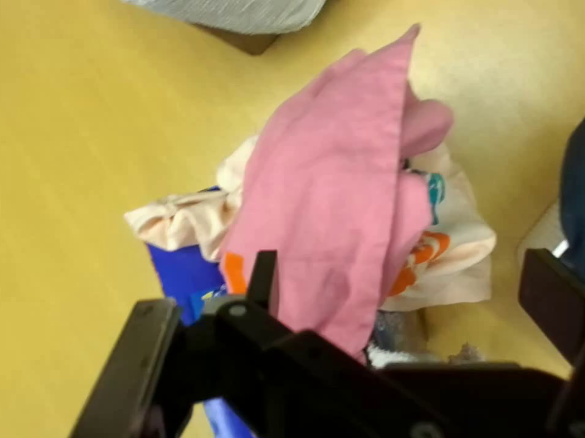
Q: What's the distance to the surface at (x=23, y=183) from the camera position? Answer in a sentence.
A: It's 75.0 cm away.
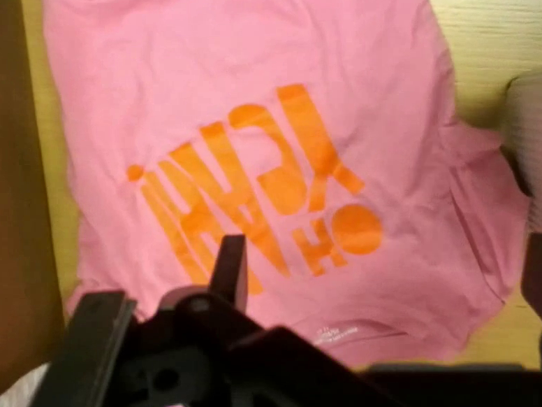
Q: What's the distance to the surface at (x=475, y=96) from the camera position? Answer in a sentence.
A: It's 33.5 cm away.
